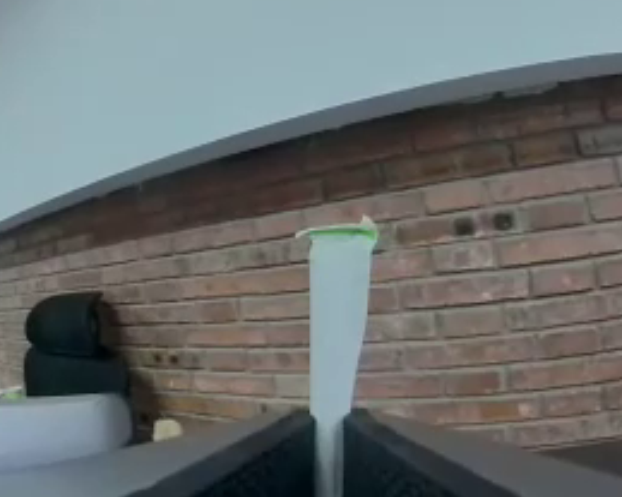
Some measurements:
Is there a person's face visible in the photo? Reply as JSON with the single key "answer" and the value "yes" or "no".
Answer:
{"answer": "no"}
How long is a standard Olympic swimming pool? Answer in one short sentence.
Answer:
A standard Olympic swimming pool is 50 metres long.
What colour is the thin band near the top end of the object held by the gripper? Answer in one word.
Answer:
Green
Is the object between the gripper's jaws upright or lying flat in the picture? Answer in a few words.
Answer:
It is upright
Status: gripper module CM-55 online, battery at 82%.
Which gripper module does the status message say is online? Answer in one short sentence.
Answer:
The gripper module online is CM-55.
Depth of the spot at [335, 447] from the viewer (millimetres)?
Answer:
106 millimeters
